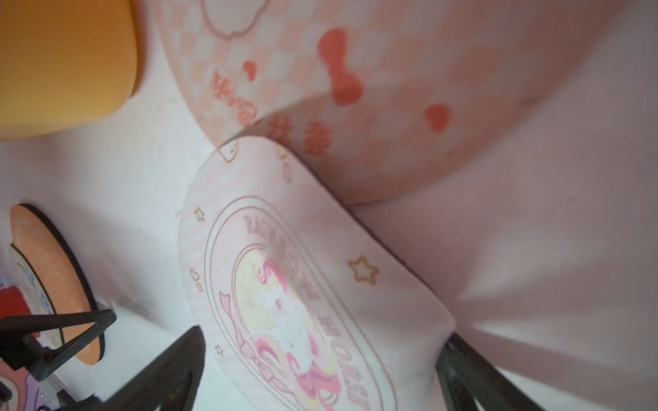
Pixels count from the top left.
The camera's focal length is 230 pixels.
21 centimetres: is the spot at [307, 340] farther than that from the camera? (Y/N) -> N.
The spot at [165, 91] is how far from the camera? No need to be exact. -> 13 centimetres.
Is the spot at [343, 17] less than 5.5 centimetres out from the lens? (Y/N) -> N.
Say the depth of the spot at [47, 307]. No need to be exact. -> 34 centimetres.
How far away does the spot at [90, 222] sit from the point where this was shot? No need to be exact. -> 21 centimetres.
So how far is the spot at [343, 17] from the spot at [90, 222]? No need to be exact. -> 27 centimetres.
